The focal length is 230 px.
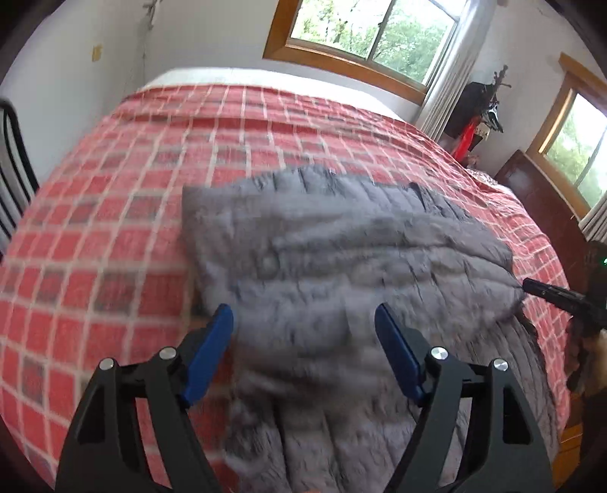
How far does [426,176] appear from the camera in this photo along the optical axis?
0.426 meters

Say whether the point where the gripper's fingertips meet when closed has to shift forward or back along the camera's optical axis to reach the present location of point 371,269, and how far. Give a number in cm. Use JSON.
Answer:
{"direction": "forward", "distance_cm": 4.3}

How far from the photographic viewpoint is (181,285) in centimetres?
16.8

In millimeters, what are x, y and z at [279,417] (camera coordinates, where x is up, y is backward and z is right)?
(-101, -113, -15)

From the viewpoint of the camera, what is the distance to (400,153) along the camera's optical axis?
0.459 metres

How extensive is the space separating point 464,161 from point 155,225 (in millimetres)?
2801

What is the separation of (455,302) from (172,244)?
0.840 ft

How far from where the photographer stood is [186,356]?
0.233 feet

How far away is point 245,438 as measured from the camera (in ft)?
0.323

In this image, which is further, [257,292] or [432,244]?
[432,244]

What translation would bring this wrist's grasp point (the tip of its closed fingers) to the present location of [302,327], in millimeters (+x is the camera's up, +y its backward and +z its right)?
(-12, -5, -1)

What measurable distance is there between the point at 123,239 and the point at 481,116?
2657mm

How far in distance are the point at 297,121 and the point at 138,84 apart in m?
1.474

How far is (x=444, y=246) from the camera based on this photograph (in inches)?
8.08

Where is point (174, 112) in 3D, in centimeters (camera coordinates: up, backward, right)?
(27.3, -35.1, -26.0)

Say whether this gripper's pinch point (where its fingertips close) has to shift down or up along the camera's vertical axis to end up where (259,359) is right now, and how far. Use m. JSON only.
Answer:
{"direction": "down", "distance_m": 0.030}

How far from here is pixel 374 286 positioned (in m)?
0.164

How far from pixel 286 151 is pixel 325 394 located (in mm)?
318

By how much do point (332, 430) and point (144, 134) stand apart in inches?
17.97

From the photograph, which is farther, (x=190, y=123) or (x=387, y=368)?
(x=190, y=123)

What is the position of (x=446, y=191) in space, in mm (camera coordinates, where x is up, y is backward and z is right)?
(123, -416, 298)

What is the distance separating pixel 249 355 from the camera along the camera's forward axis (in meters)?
0.124

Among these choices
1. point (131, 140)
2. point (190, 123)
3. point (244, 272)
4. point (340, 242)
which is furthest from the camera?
point (190, 123)

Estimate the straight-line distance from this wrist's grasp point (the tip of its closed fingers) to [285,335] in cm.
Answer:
2.0

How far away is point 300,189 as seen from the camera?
25.3cm

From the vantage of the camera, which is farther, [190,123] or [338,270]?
[190,123]

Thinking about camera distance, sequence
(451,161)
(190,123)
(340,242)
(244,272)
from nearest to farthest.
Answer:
(244,272) → (340,242) → (190,123) → (451,161)
